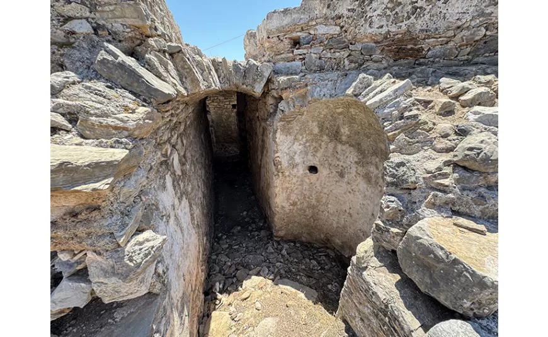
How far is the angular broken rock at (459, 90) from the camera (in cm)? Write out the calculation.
Opposite edges: (447, 96), (472, 82)
True size ≈ 29.7 cm
Size in the image = √((472 − 447)² + (96 − 82)²) = 29 px
Focal length ≈ 220 px
Distance = focal length × true size ÷ size in the image = 220 × 29.7 ÷ 29 = 225.3 cm
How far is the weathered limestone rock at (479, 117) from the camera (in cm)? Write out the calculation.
Opposite edges: (464, 116), (498, 117)
True size ≈ 29.8 cm
Size in the image = √((498 − 464)² + (117 − 116)²) = 34 px
Distance = focal length × true size ÷ size in the image = 220 × 29.8 ÷ 34 = 192.8 cm
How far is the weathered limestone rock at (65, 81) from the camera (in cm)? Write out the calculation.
Opposite edges: (50, 94), (80, 78)
True size ≈ 23.4 cm
Size in the image = √((80 − 50)² + (94 − 78)²) = 34 px
Distance = focal length × true size ÷ size in the image = 220 × 23.4 ÷ 34 = 151.4 cm
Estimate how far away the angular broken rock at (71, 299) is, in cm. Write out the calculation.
Opposite edges: (50, 303), (91, 284)
True size ≈ 29.8 cm
Size in the image = √((91 − 50)² + (303 − 284)²) = 45 px
Distance = focal length × true size ÷ size in the image = 220 × 29.8 ÷ 45 = 145.7 cm
